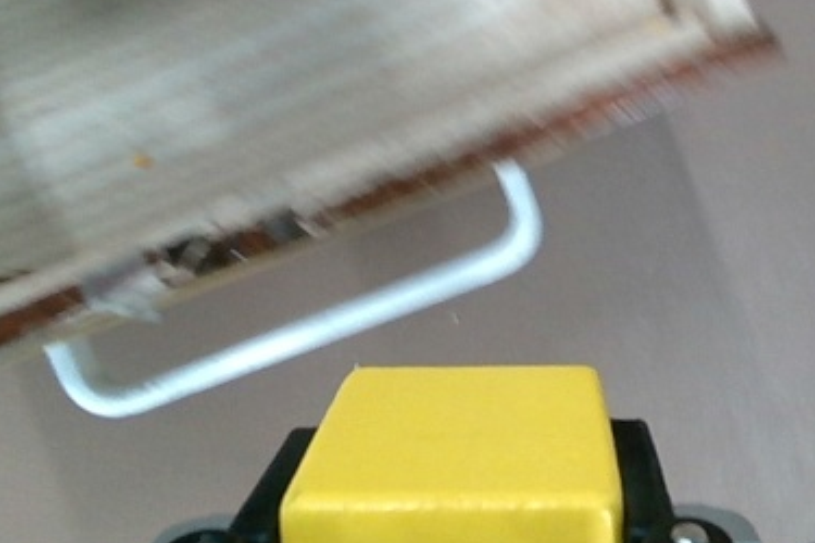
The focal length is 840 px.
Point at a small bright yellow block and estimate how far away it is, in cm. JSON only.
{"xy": [453, 511], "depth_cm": 12.1}
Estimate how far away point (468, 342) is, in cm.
41.9
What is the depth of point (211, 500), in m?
0.423
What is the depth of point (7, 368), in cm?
42.7
